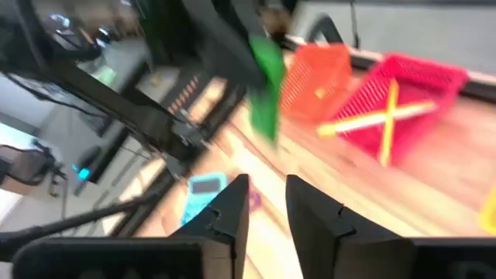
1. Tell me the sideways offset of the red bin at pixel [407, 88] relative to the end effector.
24.2 cm right.
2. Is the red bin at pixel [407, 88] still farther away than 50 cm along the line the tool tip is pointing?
No.
